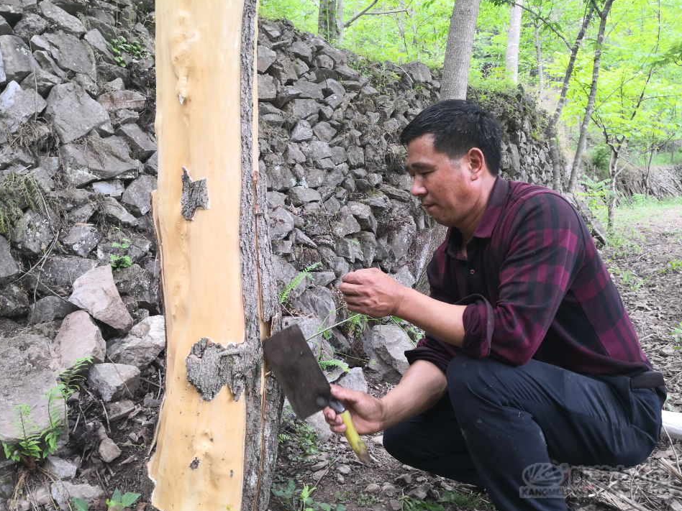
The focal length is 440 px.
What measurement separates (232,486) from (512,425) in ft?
3.69

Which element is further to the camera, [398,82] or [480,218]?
[398,82]

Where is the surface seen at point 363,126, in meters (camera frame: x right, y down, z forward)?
(0.27, -1.54, 5.18)

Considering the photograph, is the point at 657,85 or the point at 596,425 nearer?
the point at 596,425

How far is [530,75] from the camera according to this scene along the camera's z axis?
58.2 ft

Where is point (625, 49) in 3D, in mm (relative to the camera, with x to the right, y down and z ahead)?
(5825, -4227, 8910)

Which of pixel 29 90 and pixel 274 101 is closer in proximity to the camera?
pixel 29 90

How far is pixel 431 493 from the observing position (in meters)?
2.11

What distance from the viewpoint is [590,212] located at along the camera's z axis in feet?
25.9

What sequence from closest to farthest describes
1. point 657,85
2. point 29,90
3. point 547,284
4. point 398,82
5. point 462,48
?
point 547,284
point 29,90
point 462,48
point 398,82
point 657,85

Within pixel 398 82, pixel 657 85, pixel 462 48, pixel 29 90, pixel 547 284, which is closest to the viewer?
pixel 547 284

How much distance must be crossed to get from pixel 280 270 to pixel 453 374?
2.06 meters

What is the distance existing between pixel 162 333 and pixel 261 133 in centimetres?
233

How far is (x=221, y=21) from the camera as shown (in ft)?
5.48

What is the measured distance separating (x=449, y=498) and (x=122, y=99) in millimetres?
3673

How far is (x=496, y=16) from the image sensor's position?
9825mm

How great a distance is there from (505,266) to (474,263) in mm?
254

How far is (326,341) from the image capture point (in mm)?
3367

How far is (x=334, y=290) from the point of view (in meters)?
3.89

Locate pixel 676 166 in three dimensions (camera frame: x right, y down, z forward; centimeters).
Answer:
(1275, -339, 1653)

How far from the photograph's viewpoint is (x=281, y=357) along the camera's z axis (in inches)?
69.8

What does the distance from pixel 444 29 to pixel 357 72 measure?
4269mm

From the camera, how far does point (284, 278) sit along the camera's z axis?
11.6 ft
